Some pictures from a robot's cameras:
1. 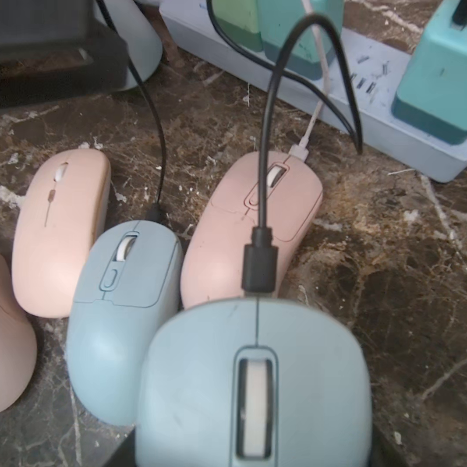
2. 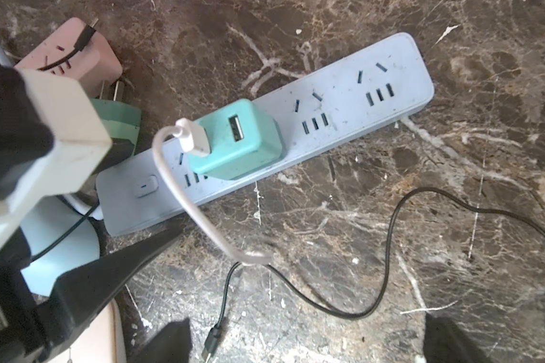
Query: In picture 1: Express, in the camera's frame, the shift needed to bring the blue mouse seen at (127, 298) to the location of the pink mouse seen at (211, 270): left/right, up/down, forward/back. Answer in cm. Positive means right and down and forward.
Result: (4.5, -1.3, -0.2)
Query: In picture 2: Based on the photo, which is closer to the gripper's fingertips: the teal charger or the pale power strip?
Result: teal charger
